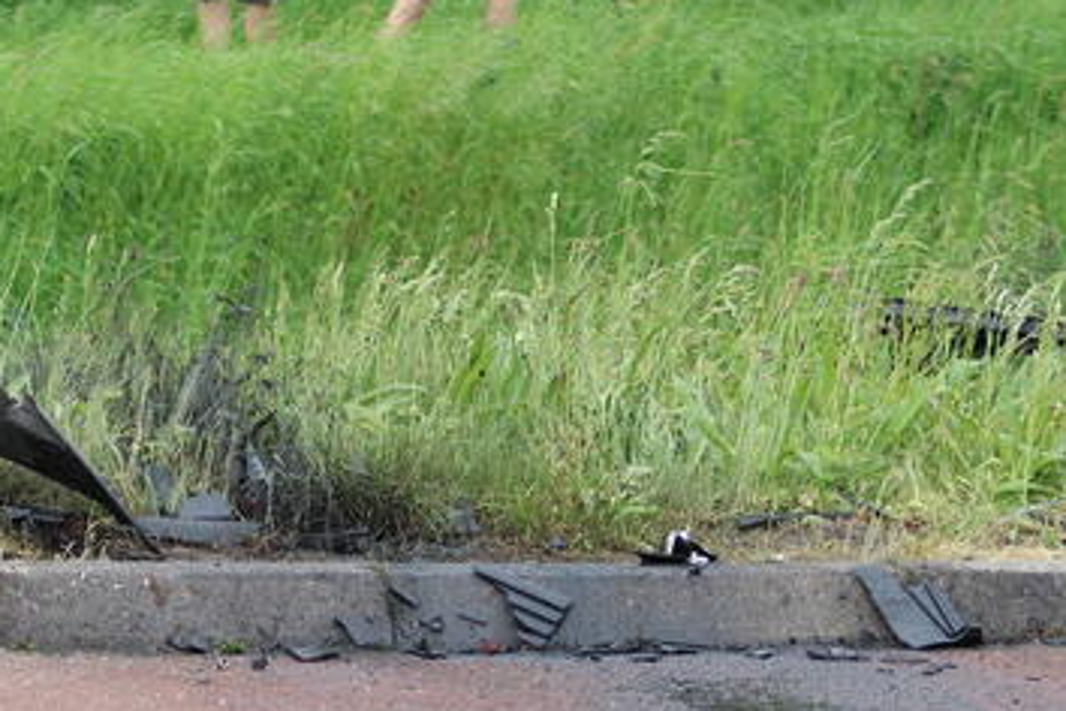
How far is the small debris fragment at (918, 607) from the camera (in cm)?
1215.7
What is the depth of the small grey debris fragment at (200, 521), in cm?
1262.9
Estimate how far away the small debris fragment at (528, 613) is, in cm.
1200.0
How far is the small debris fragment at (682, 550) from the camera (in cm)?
1238.6
